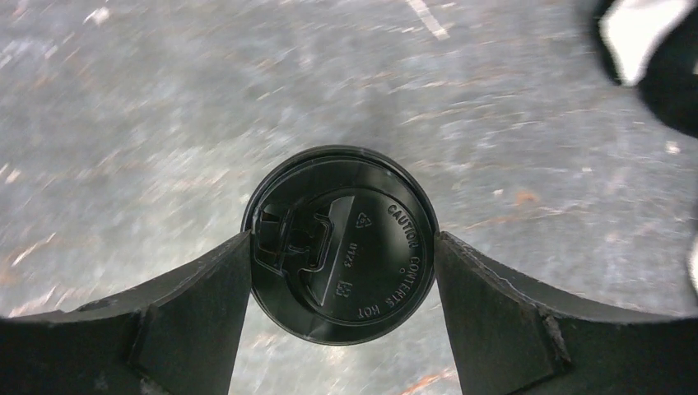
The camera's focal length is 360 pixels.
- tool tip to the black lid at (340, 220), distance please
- 0.9 centimetres
